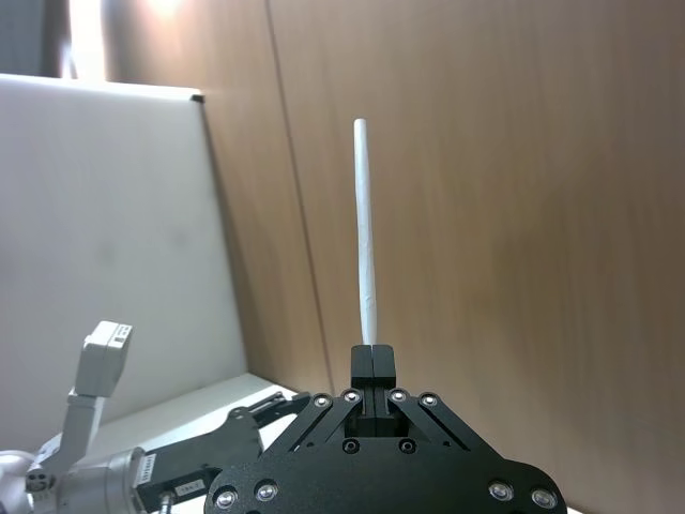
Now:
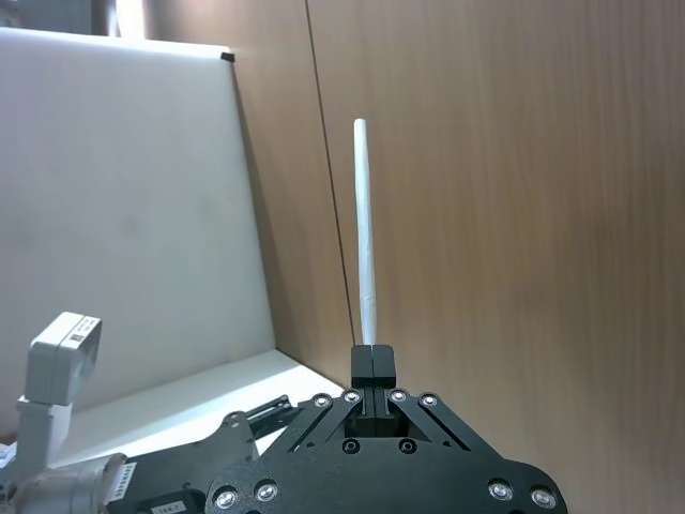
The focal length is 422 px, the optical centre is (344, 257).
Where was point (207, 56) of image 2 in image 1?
[178, 98]
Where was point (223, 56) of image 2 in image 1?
[193, 97]
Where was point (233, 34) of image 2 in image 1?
[203, 77]
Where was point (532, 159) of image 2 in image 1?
[470, 179]
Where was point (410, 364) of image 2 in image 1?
hidden
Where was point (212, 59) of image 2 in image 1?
[183, 101]
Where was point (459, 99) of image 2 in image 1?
[410, 133]
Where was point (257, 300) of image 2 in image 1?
[229, 324]
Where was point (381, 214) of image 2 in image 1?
[348, 233]
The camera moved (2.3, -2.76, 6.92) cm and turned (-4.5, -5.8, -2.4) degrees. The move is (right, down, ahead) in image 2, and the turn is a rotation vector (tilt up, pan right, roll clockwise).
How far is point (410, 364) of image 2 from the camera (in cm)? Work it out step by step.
In image 1: hidden, so can't triangulate
Depth ~ 57.3 cm
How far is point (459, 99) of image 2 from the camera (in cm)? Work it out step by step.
In image 1: (410, 133)
Lens distortion: small
With the camera's turn undone = (410, 133) rotated by (4.5, 5.8, 2.4) degrees = (463, 97)
Parallax in x = 463 - 459 = 4 px, too small to triangulate
Depth ~ 40.9 cm
